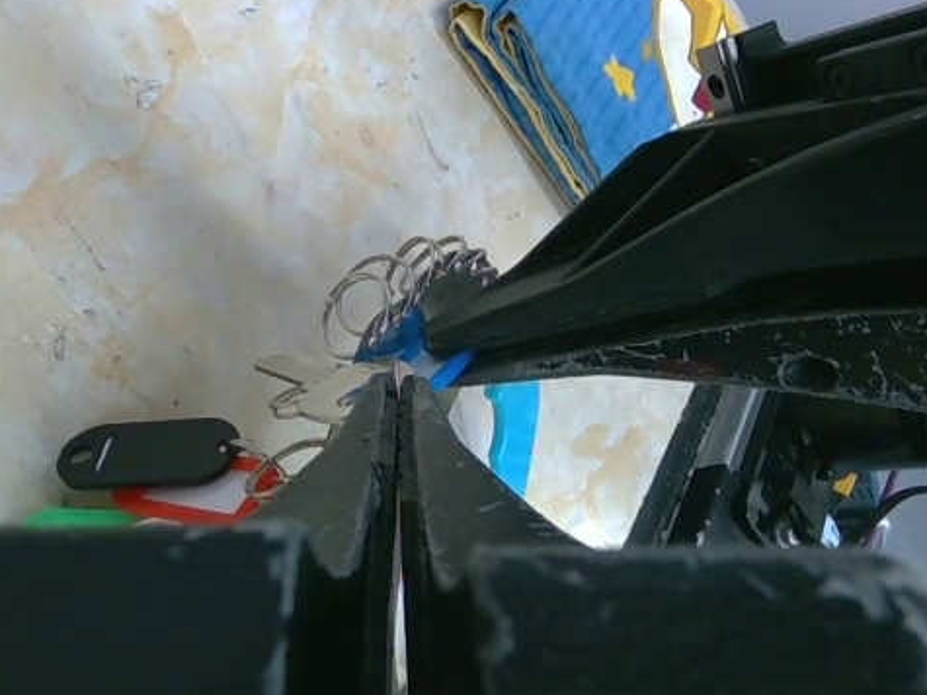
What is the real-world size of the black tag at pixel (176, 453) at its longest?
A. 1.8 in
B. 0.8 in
A. 1.8 in
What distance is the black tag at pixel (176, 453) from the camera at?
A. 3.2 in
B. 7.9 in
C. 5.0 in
B. 7.9 in
